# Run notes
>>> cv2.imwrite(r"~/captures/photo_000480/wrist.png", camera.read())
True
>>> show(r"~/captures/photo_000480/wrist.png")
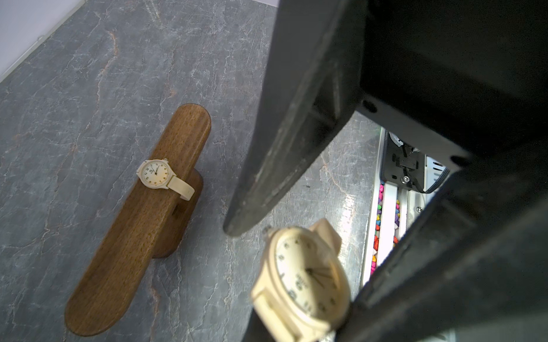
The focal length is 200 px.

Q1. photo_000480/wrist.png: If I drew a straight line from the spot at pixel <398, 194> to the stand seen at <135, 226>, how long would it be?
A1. 379 mm

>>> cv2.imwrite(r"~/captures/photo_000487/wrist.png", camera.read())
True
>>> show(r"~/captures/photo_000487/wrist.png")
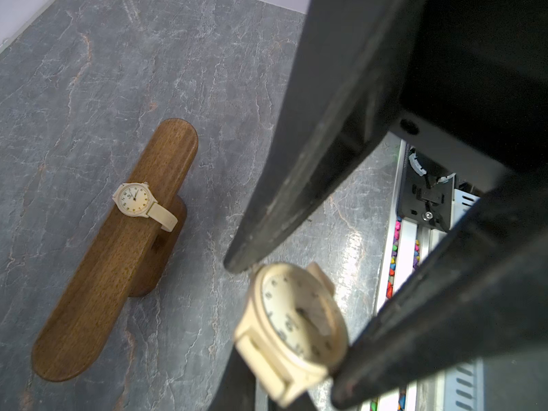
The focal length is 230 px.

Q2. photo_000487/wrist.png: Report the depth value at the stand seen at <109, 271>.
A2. 203 mm

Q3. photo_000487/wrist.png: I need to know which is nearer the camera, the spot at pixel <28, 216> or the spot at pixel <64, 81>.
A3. The spot at pixel <28, 216>

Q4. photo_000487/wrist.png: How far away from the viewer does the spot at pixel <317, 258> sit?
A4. 312 mm

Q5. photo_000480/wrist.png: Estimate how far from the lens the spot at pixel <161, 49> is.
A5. 415 mm

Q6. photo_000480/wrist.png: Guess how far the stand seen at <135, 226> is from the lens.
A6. 215 mm

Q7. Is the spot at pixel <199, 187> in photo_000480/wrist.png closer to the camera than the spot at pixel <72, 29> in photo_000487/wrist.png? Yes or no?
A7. Yes

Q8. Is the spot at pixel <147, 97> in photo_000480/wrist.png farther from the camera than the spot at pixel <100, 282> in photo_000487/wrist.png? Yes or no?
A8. Yes

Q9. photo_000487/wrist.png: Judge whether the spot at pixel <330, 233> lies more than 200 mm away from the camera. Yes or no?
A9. Yes

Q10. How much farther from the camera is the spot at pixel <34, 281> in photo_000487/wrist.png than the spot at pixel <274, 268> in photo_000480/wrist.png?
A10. 203 mm

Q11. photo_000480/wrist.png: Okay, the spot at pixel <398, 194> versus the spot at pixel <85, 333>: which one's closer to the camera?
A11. The spot at pixel <85, 333>

